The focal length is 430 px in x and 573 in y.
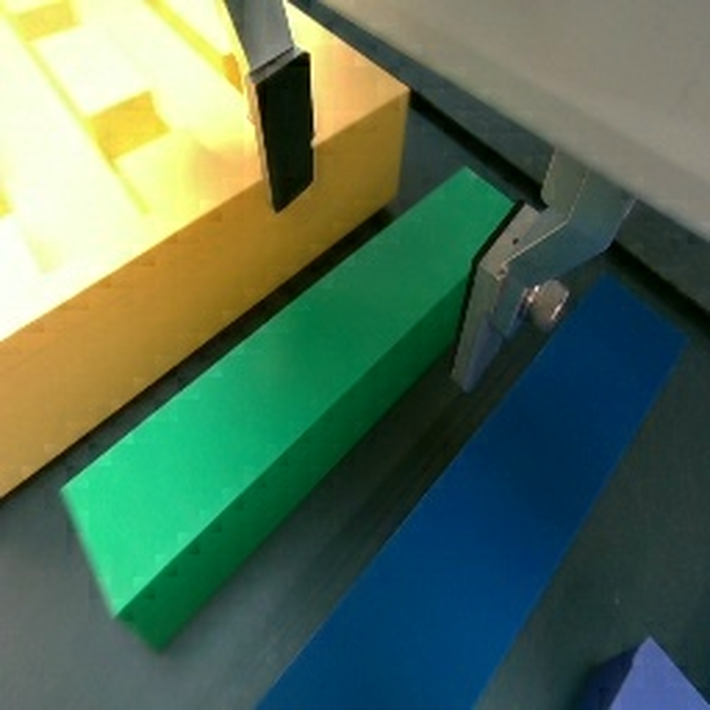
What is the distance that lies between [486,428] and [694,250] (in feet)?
0.530

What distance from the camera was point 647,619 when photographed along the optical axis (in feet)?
0.505

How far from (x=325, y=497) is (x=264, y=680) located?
0.052m

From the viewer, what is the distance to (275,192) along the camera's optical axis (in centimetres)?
16.2

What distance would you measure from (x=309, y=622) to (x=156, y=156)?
0.151 metres

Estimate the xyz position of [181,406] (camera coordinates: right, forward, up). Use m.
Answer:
(-0.055, 0.144, -0.013)

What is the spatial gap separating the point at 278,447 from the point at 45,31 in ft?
0.824

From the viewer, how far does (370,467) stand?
17.7cm

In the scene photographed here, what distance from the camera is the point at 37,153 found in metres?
0.193

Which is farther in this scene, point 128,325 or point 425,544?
point 128,325

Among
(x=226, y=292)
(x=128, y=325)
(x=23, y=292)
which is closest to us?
(x=23, y=292)

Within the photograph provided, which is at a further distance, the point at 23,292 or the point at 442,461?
the point at 442,461

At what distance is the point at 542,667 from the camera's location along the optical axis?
14.5 cm

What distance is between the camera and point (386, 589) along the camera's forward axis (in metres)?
0.119

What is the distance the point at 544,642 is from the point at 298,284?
15.6 centimetres

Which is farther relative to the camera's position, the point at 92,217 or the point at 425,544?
the point at 92,217

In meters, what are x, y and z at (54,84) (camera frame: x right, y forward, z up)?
(-0.148, 0.216, 0.102)

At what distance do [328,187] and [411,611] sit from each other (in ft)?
0.478

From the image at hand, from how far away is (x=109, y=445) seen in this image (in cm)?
17.5

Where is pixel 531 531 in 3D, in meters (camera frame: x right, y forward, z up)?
(0.055, 0.129, -0.040)

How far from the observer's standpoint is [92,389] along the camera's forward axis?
0.165 metres

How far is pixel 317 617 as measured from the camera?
0.149 metres

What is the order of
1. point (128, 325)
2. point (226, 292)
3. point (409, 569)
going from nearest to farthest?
1. point (409, 569)
2. point (128, 325)
3. point (226, 292)
